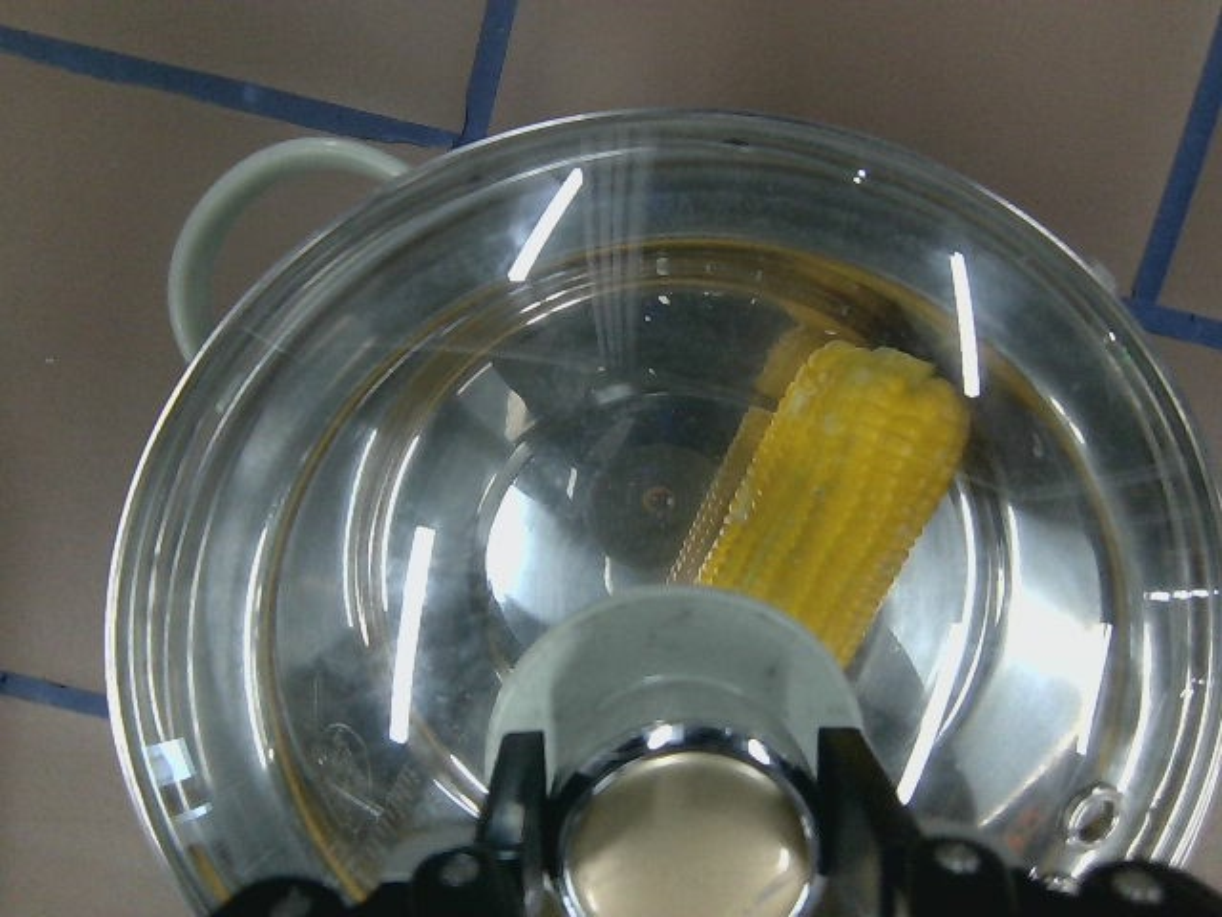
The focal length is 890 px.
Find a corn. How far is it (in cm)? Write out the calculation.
Location: (842, 476)
Edges: (759, 443), (921, 534)
Apparent span = sqrt((921 - 759)^2 + (534 - 443)^2) = 186 px
Actual span: about 5.0 cm
Depth = focal length * actual span / apparent span = 890 * 5.0 / 186 = 23.9 cm
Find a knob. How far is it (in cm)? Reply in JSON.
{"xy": [676, 851], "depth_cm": 14.3}
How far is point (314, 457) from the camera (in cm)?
22.5
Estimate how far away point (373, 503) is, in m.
0.259
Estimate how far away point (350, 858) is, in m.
0.233
